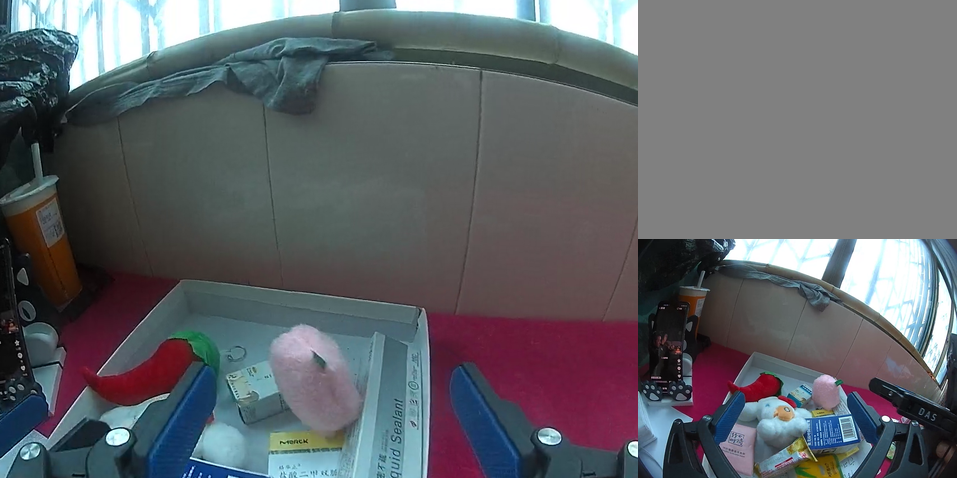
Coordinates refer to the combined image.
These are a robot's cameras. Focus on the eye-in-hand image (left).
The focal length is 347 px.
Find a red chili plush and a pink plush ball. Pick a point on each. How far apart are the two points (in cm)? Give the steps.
Red chili plush: pixel (142, 375), depth ~ 23.7 cm
Pink plush ball: pixel (318, 383), depth ~ 19.5 cm
Gap in the image plane ~ 14.4 cm
Depth gap = 23.7 - 19.5 = 4.2 cm
Total distance = sqrt(gap in the image plane**2 + depth gap**2) = sqrt(14.4**2 + 4.2**2) = 15.0 cm
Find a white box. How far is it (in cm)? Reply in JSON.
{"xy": [281, 296], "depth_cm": 33.3}
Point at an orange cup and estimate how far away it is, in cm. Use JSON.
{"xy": [41, 240], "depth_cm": 29.8}
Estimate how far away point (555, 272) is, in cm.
31.2
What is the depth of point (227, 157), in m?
0.33
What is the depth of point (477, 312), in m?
0.35
